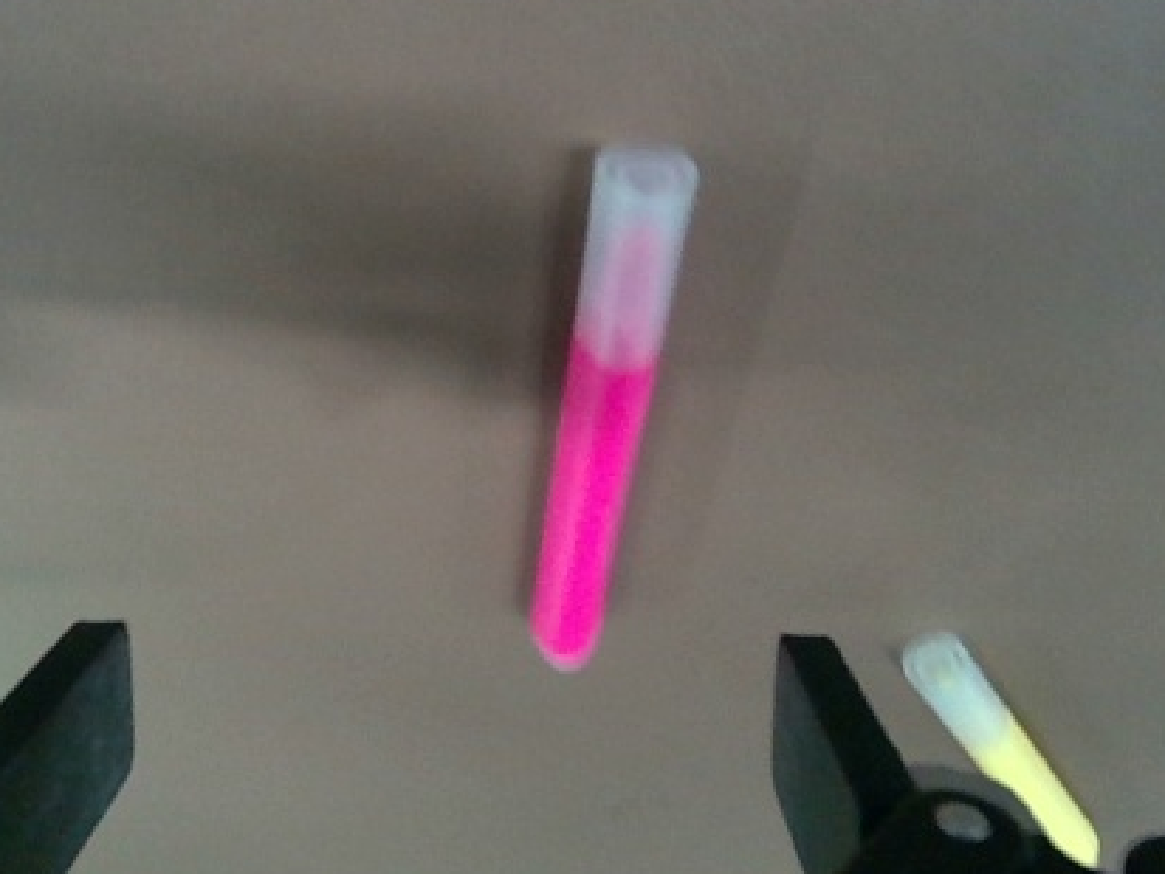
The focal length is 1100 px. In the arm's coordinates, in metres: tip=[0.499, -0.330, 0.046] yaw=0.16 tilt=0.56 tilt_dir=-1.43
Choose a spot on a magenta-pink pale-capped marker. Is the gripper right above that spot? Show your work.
Magenta-pink pale-capped marker: at (602, 444)
Where the gripper would land: (470, 424)
Gap right in the image ≈ 0.025 m
Gap up in the image ≈ 0.004 m
Image right, in the arm's axes = (cos(yaw), sin(yaw)) = (cos(0.16), sin(0.16)) = (0.987, 0.159)
Image up, in the arm's axes = (-sin(yaw), cos(yaw)) = (-0.159, 0.987)
Move = gap right × image right + gap up × image up = 0.025 × (0.987, 0.159) + 0.004 × (-0.159, 0.987) = (0.024, 0.008) m
Target = tip + move = (0.499, -0.330) + (0.024, 0.008) = (0.523, -0.322) m
Length of the move = √(0.024² + 0.008²) = 0.025 m
Lined up (within 0.02 m)? 0.025 ≥ 0.02, so no
